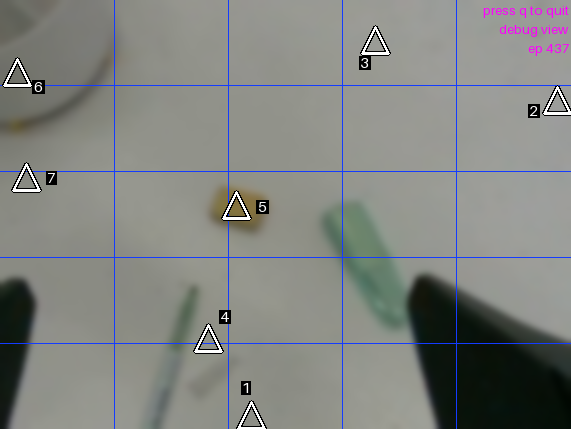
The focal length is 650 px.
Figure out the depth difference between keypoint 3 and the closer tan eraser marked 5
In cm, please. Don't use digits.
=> Seven centimetres.
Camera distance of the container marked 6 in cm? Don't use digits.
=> Forty-one centimetres.
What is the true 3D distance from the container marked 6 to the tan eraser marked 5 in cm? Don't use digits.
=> Seventeen centimetres.
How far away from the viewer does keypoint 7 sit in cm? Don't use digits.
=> Forty-six centimetres.
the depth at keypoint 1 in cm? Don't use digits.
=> Thirty-eight centimetres.
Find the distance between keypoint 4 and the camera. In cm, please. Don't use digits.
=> Forty centimetres.
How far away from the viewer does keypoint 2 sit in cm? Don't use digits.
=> Forty-six centimetres.
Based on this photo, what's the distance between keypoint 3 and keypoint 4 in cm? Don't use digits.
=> Twenty-five centimetres.
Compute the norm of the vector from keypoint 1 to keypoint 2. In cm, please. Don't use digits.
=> Twenty-nine centimetres.
